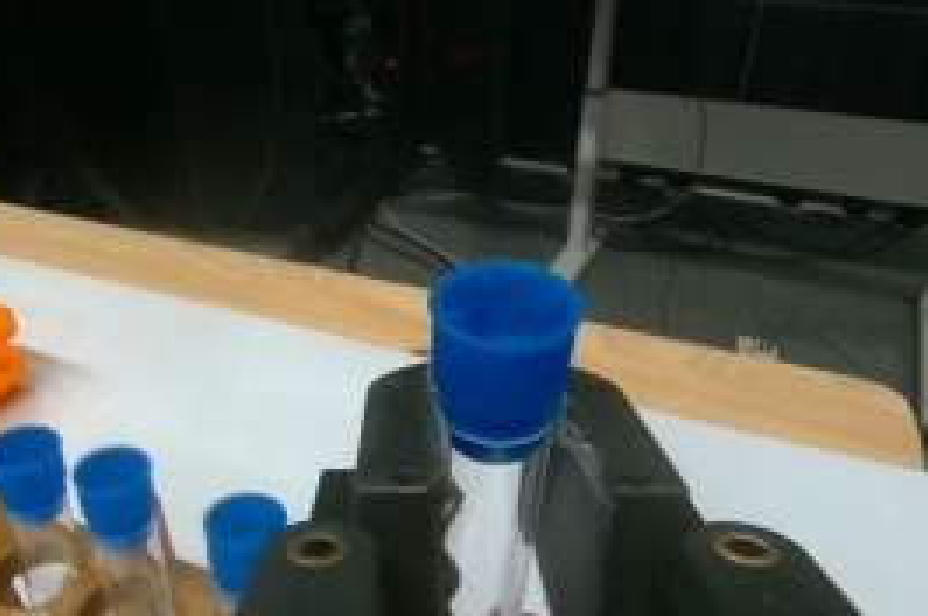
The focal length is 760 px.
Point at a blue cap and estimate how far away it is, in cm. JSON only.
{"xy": [502, 306], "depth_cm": 7.0}
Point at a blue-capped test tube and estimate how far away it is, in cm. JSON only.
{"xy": [110, 474], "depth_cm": 16.2}
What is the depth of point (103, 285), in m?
0.480
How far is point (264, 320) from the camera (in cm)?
44.4
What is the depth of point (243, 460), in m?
0.348
